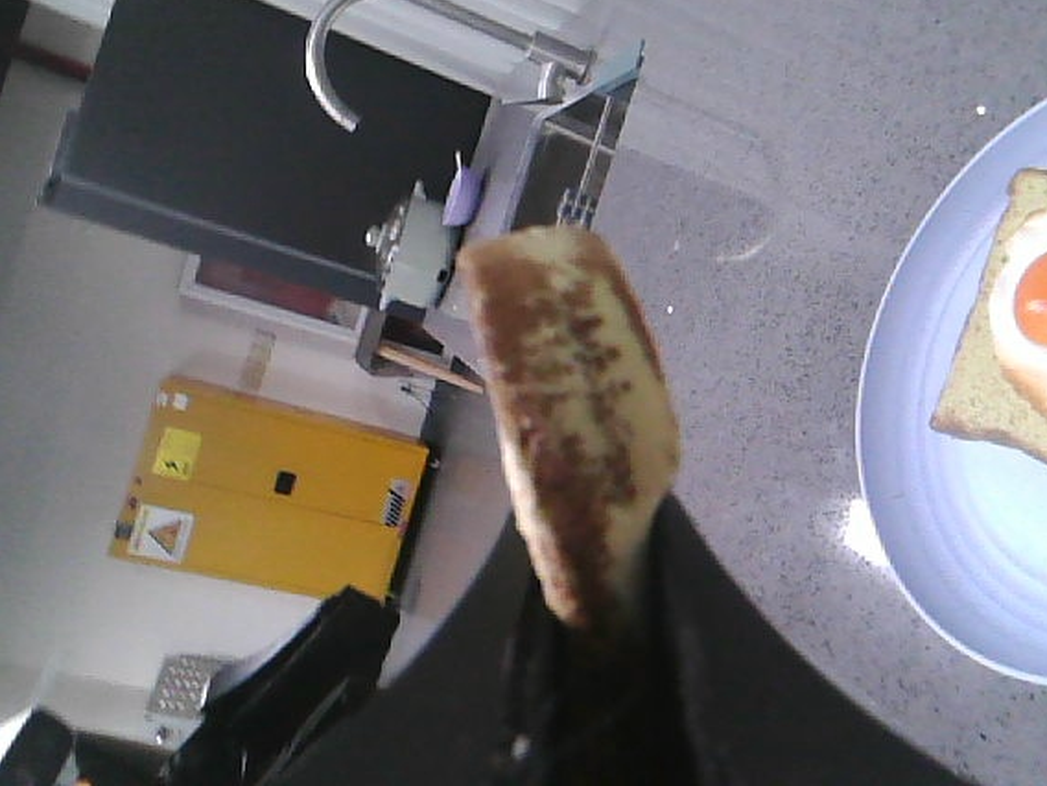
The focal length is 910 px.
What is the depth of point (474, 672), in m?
0.076
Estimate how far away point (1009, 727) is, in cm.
33.5
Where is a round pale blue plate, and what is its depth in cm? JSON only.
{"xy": [1042, 572], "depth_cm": 33.5}
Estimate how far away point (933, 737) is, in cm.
36.7
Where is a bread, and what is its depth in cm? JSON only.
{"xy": [588, 434], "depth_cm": 9.6}
